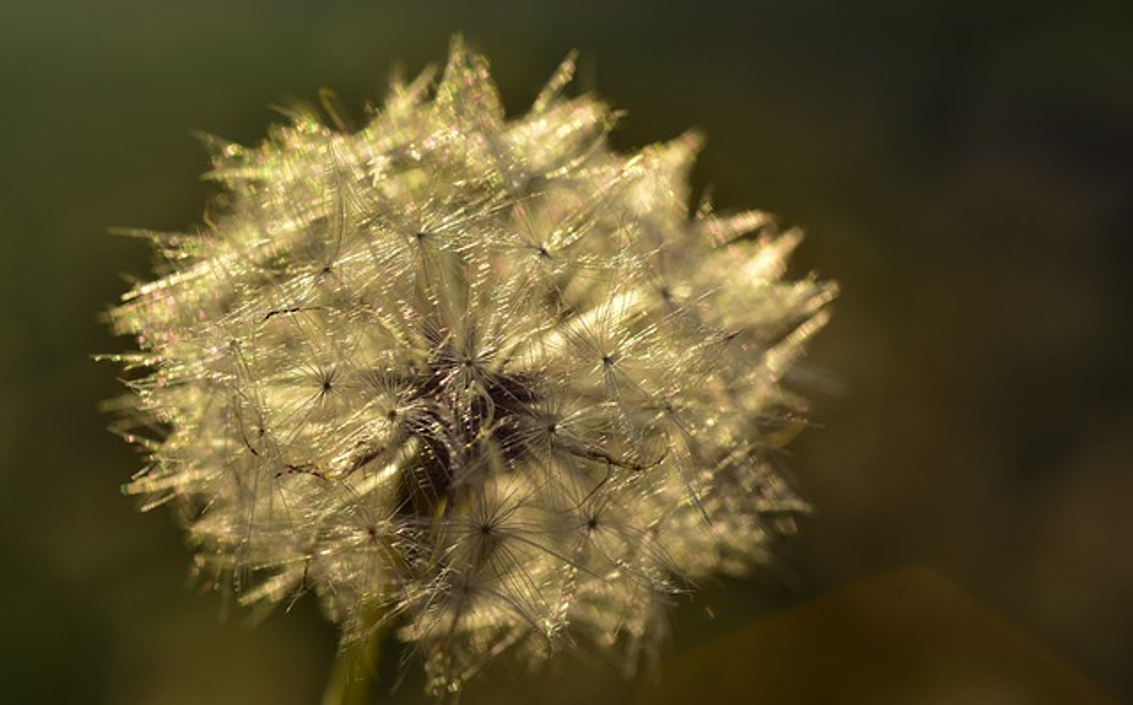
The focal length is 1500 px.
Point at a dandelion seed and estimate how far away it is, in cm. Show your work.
Pixel: (471, 376)
Edge pixels: (115, 328), (801, 402)
Size in the image = √((801 − 115)² + (402 − 328)²) = 690 px
True size ≈ 4.2 cm
Depth = focal length × true size ÷ size in the image = 1500 × 4.2 ÷ 690 = 9.1 cm
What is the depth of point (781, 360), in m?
0.103
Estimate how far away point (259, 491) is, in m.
0.090
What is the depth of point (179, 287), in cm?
9.4
